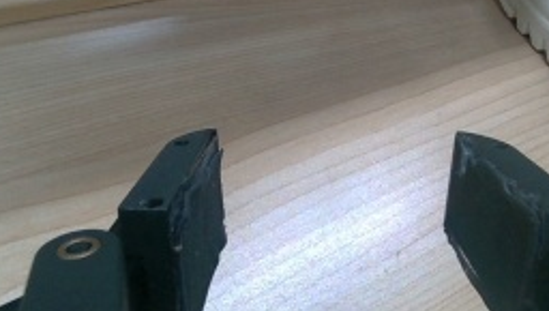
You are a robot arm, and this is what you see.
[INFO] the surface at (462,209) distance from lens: 0.103 m
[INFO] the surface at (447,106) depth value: 0.231 m
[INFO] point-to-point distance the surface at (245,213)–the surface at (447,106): 0.121 m
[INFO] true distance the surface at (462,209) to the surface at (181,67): 0.157 m
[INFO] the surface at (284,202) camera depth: 0.183 m
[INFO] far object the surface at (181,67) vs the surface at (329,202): the surface at (181,67)
